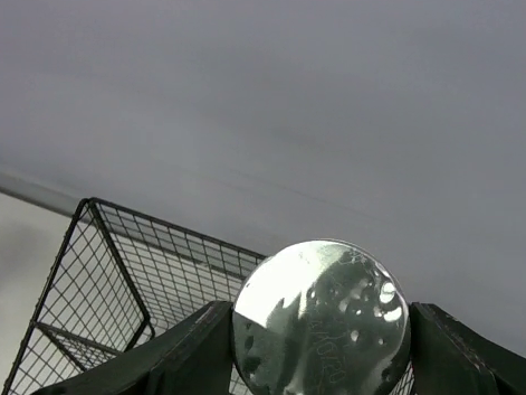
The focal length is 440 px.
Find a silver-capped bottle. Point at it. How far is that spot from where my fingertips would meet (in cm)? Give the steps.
Where the fingertips would meet: at (321, 311), depth ≈ 14.9 cm
Silver-capped bottle: at (322, 331), depth ≈ 13.3 cm
Ahead = object depth - fingertip depth = 13.3 - 14.9 = -1.6 cm
Right of the fingertips ≈ 0.0 cm
Down from the fingertips ≈ 0.4 cm
Distance = sqrt(ahead^2 + right^2 + down^2) = sqrt((-1.6)^2 + 0.0^2 + 0.4^2) = 1.6 cm
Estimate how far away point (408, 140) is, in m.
0.330
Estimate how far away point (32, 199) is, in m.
0.579
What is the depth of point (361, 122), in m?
0.331
